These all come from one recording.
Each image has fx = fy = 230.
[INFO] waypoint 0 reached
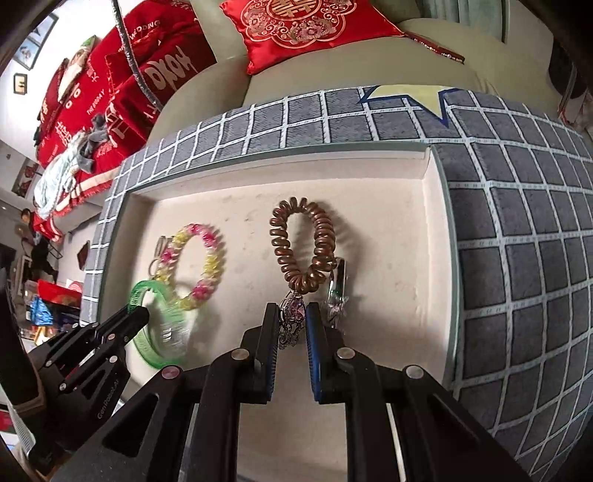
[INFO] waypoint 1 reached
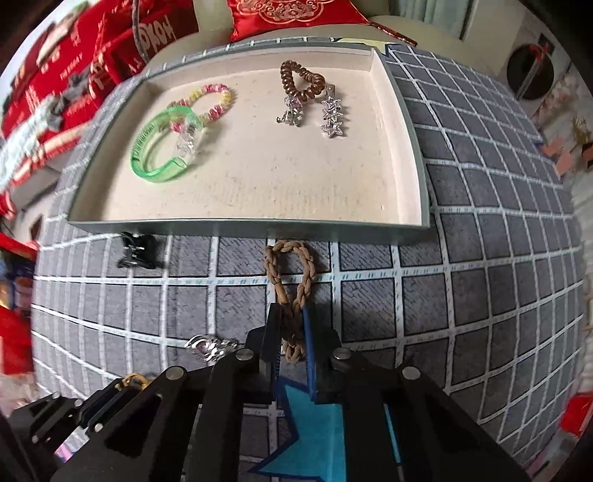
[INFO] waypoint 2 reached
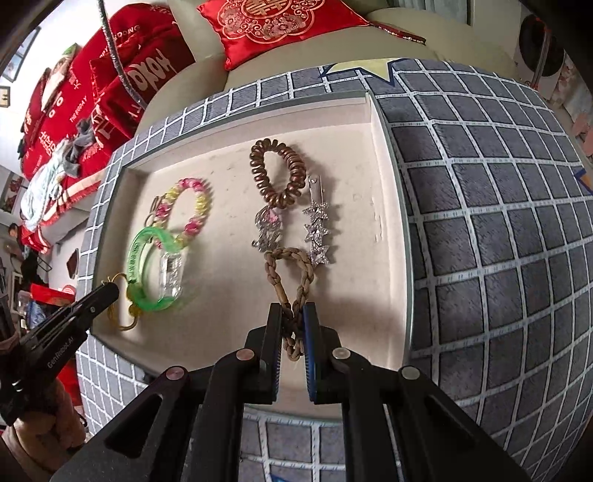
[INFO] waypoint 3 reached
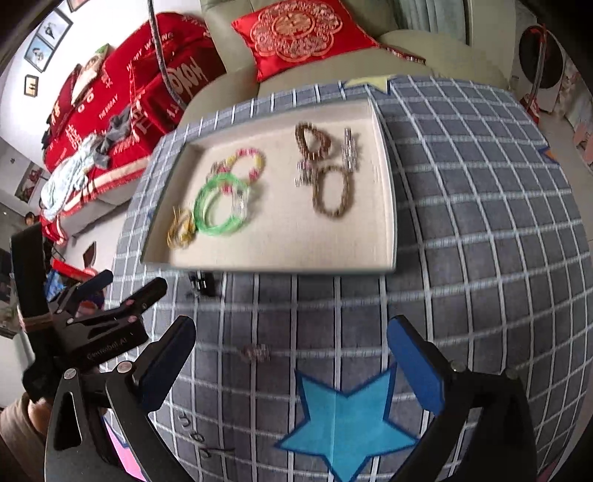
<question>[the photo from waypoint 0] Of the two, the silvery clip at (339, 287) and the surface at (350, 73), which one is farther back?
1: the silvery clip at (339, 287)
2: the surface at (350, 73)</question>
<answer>2</answer>
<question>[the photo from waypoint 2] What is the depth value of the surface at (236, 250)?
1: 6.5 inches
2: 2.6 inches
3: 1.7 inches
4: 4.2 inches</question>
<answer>1</answer>
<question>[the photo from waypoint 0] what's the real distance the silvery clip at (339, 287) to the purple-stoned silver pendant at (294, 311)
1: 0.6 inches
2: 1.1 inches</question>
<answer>2</answer>
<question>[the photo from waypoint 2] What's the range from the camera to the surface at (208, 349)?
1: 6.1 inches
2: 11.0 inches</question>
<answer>1</answer>
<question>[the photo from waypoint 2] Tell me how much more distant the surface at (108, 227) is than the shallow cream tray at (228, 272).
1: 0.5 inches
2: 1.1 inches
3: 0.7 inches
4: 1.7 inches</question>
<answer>4</answer>
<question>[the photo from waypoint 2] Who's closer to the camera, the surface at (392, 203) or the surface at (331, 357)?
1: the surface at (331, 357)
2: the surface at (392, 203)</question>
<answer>1</answer>
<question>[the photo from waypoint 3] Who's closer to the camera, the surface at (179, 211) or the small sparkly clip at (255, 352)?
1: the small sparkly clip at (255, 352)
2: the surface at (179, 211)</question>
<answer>1</answer>
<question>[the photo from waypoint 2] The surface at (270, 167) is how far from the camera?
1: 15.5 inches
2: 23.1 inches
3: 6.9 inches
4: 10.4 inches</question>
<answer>3</answer>
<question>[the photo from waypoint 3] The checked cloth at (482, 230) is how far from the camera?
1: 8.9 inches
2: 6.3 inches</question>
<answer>2</answer>
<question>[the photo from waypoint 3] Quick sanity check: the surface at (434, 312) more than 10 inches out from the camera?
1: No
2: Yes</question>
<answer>1</answer>
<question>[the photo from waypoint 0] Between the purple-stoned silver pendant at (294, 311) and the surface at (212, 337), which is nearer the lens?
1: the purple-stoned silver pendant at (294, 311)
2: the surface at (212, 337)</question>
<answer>1</answer>
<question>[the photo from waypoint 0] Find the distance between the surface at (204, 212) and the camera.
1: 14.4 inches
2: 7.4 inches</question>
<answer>2</answer>
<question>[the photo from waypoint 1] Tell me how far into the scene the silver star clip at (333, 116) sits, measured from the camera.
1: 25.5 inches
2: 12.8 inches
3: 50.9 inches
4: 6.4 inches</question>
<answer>4</answer>
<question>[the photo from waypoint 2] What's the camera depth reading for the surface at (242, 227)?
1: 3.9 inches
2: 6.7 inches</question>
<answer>2</answer>
